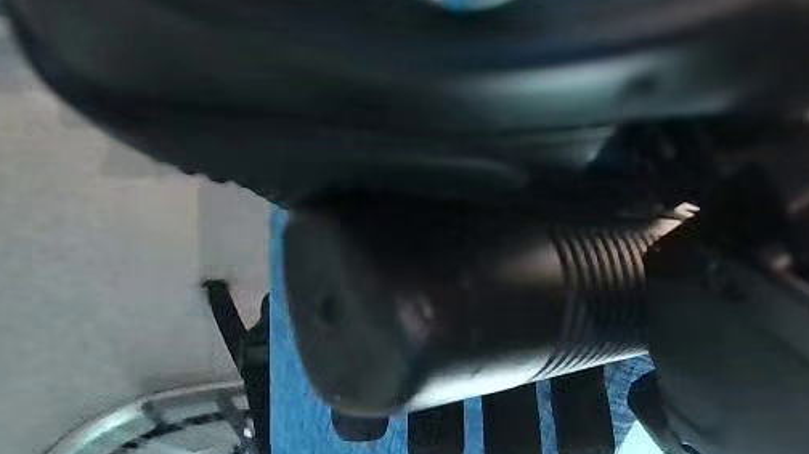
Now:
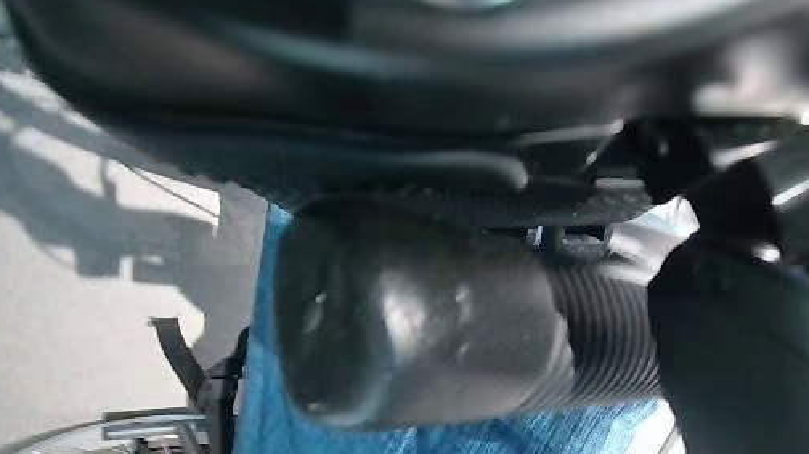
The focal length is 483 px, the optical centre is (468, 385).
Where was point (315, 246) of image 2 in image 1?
on the gripper
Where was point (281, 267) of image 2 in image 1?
on the gripper
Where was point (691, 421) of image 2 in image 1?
on the gripper
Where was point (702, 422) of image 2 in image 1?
on the gripper
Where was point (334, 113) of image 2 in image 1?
on the gripper
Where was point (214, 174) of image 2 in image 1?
on the gripper
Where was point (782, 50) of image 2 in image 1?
on the gripper
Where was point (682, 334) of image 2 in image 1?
on the gripper
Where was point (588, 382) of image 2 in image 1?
on the gripper
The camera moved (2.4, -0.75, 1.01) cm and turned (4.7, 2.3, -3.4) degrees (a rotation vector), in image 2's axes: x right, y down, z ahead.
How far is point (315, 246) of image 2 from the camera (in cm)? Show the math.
Same point in image 1: it moves with the camera, so can't triangulate
Depth ≈ 6.0 cm
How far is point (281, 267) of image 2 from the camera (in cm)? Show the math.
Same point in image 1: it moves with the camera, so can't triangulate
Depth ≈ 6.5 cm
